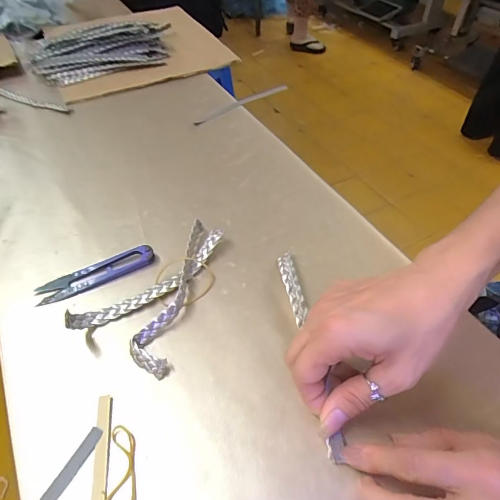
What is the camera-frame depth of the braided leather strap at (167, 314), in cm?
32.6
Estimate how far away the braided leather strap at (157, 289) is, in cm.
33.0
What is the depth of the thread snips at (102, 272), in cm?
34.0
